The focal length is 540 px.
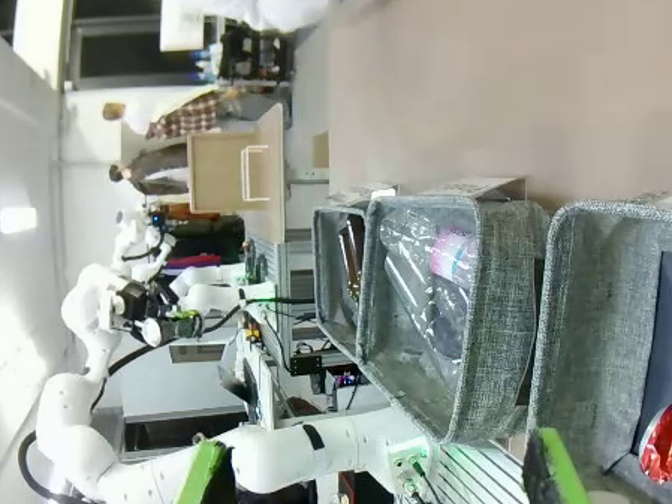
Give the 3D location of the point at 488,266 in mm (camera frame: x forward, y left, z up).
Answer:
(419, -121, -11)

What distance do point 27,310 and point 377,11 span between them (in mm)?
3990

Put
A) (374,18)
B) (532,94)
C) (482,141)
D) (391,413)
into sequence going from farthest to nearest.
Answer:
(391,413) → (374,18) → (482,141) → (532,94)

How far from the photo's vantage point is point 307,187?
248.9 centimetres

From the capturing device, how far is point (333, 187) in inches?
43.71

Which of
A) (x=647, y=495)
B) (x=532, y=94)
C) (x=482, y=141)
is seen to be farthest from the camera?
(x=482, y=141)

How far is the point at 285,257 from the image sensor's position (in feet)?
7.457

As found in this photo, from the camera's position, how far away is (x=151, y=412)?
5.346 m

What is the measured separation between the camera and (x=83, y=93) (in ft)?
16.404

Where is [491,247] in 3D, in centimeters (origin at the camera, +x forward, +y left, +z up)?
(41.9, -12.3, 0.5)

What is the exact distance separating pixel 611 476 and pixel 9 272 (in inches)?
160.46

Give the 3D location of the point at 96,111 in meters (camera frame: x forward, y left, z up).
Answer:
(5.041, 2.425, 1.458)

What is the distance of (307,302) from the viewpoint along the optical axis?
2306mm

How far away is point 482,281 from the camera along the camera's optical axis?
419 mm

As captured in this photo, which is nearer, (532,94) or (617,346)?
(617,346)

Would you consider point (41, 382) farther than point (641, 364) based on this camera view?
Yes

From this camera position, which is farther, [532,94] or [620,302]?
[532,94]

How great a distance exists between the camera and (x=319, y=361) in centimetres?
246.0

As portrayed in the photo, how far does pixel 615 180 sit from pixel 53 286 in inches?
200.13

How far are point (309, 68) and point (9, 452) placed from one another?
11.475 feet

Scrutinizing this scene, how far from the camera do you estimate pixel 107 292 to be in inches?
42.87

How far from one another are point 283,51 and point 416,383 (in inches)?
175.10

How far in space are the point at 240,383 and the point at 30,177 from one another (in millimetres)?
2912
